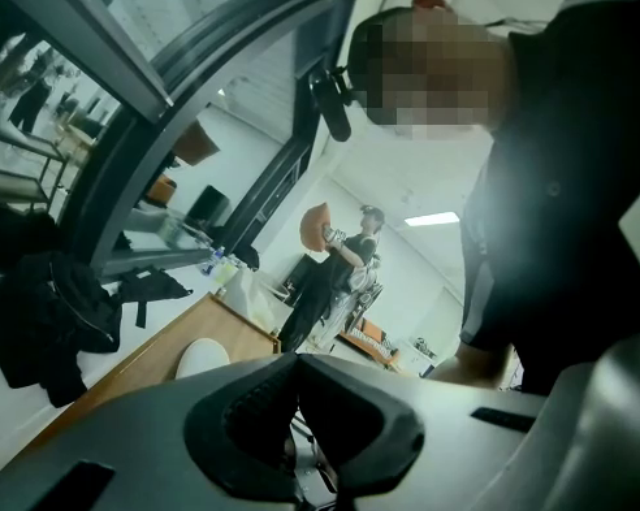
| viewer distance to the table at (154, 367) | 0.22 m. |
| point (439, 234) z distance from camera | 3.54 m. |
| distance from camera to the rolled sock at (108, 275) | Not found. |
